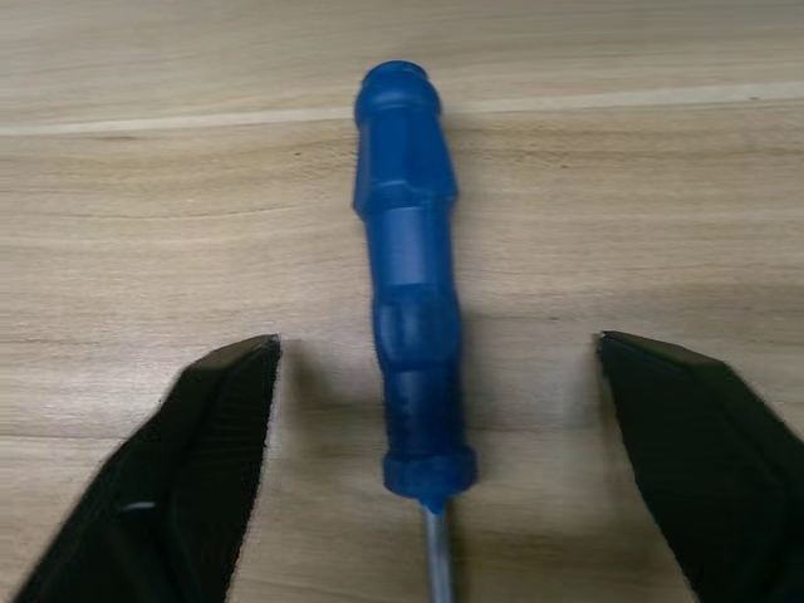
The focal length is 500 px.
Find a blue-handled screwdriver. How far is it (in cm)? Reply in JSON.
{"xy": [412, 366], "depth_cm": 9.6}
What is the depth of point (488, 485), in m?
0.10
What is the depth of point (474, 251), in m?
0.11
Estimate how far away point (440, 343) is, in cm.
9.7
